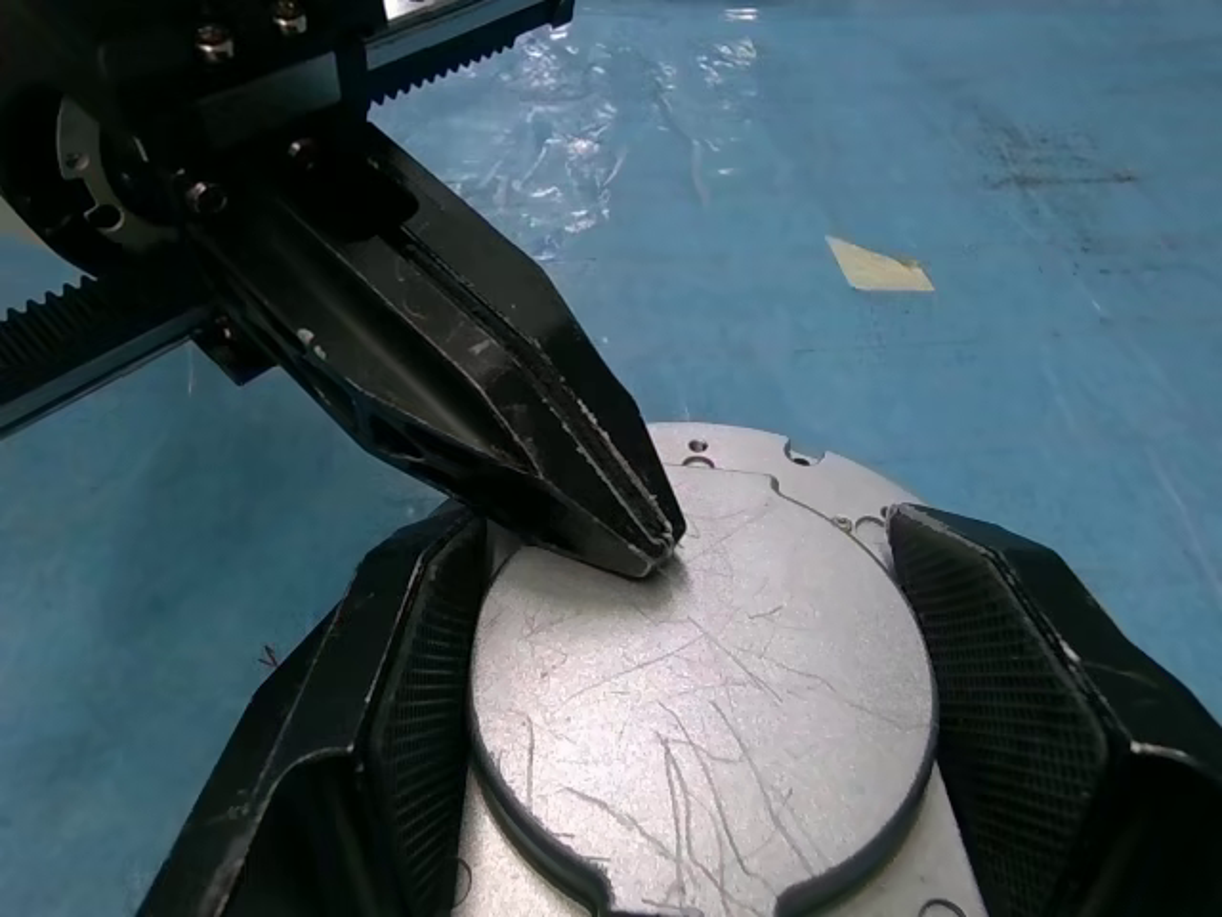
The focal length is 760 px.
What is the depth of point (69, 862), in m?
0.119
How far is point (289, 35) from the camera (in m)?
0.089
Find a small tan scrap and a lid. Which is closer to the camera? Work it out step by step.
Small tan scrap: at (879, 264), depth ≈ 22.8 cm
Lid: at (726, 709), depth ≈ 7.7 cm
Comparison: 7.7 < 22.8
Answer: lid
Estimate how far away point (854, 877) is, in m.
0.067
